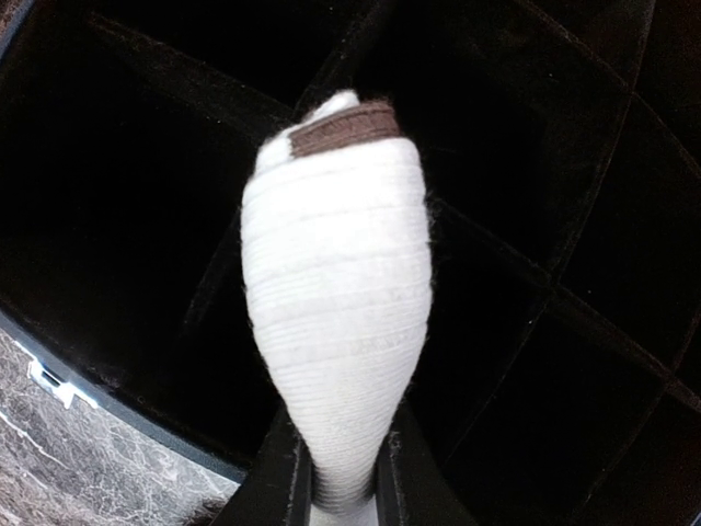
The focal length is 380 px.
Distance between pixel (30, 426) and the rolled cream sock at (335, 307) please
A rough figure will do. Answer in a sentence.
distance from pixel (30, 426) to the rolled cream sock at (335, 307) is roughly 22 cm

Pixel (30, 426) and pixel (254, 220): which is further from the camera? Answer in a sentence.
In terms of distance to the camera, between pixel (30, 426) and pixel (254, 220) the larger belongs to pixel (30, 426).

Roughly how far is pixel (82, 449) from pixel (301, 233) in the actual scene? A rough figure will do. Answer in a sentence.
The direct distance between pixel (82, 449) and pixel (301, 233) works out to 20 cm.

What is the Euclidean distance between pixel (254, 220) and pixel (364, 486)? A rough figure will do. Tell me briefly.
distance from pixel (254, 220) to pixel (364, 486) is roughly 5 cm

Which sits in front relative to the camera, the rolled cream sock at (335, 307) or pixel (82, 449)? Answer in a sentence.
Of the rolled cream sock at (335, 307) and pixel (82, 449), nearest the camera position is the rolled cream sock at (335, 307).

